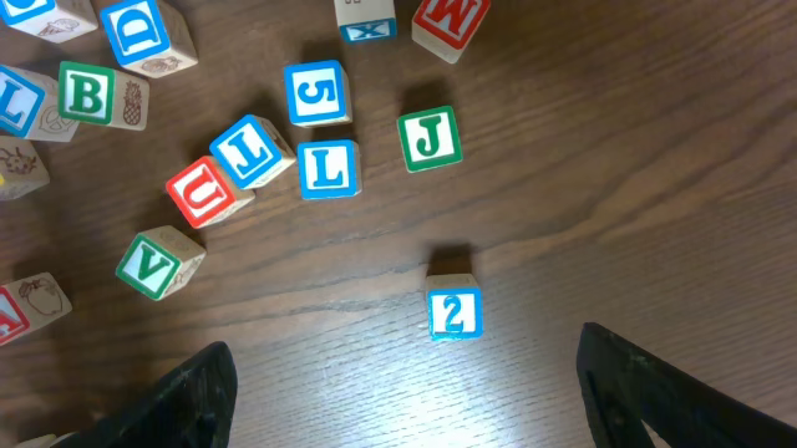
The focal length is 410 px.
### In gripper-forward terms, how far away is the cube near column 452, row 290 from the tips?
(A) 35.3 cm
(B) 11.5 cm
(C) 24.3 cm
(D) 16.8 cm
B

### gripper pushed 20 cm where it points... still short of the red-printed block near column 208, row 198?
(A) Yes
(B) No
B

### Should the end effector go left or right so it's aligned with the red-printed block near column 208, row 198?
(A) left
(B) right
A

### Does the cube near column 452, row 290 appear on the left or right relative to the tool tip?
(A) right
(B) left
A

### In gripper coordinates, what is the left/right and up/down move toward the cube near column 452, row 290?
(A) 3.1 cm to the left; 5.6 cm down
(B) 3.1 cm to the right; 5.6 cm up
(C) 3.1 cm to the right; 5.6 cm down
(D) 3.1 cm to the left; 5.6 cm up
C

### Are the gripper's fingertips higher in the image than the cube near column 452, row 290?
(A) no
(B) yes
A

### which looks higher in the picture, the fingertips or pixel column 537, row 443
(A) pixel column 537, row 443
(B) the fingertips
B

